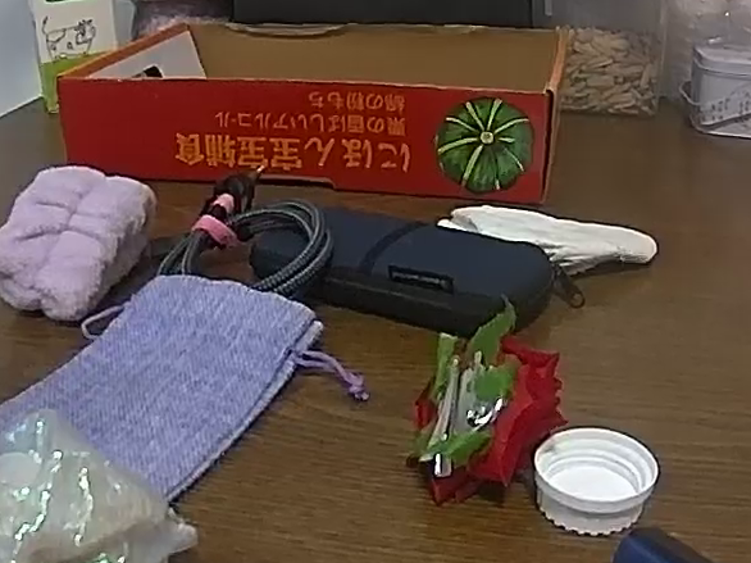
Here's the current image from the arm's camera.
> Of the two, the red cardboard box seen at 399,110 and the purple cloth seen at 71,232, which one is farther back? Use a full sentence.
As for the red cardboard box seen at 399,110 and the purple cloth seen at 71,232, the farther away is the red cardboard box.
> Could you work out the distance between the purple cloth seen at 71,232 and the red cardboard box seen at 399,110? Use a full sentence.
The straight-line distance between the purple cloth seen at 71,232 and the red cardboard box seen at 399,110 is 22.0 cm.
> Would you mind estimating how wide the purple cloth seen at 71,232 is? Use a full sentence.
A gripper closing on the purple cloth seen at 71,232 needs an opening of about 6.4 cm.
